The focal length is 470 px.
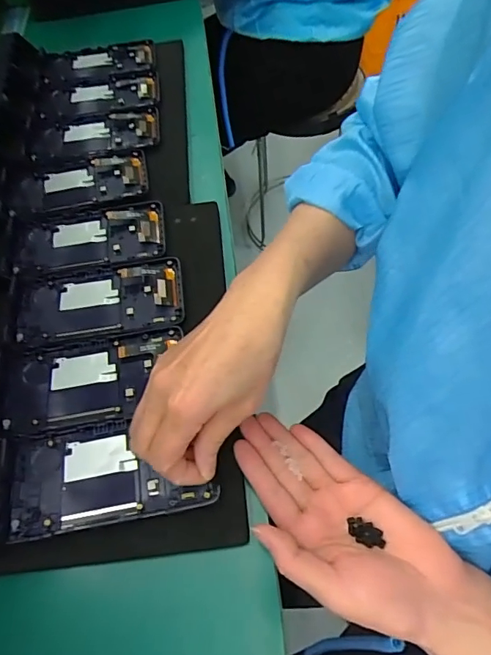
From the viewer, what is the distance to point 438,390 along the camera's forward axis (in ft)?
0.97

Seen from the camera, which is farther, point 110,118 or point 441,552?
point 110,118

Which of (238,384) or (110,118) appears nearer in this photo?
(238,384)

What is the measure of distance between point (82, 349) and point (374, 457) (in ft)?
0.98

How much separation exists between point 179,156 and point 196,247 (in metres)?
0.14

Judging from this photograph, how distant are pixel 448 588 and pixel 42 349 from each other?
14.23 inches

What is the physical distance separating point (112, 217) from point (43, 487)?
27.1 centimetres

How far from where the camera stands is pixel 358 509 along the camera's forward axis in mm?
333

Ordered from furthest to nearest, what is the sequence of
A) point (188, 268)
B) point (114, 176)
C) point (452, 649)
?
point (114, 176) > point (188, 268) > point (452, 649)

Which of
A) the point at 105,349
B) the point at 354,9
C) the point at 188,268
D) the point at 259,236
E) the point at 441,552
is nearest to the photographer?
the point at 441,552

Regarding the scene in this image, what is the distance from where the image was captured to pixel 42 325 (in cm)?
43.0

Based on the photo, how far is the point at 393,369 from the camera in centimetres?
30.7

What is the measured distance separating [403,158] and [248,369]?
0.20 meters

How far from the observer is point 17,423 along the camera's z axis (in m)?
0.38

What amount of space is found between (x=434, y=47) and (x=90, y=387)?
371 millimetres

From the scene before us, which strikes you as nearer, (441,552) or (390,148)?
(441,552)

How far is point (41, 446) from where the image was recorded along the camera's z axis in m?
0.38

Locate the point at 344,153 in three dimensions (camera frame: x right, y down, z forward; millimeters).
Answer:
(85, -149, 403)

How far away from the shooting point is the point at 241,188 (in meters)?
1.43

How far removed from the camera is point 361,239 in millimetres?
390

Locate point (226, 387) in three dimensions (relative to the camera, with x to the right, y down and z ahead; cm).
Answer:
(-1.3, 3.9, 30.4)

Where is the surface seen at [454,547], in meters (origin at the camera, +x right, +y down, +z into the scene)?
(0.139, 0.146, 0.312)

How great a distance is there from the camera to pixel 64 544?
0.34 m
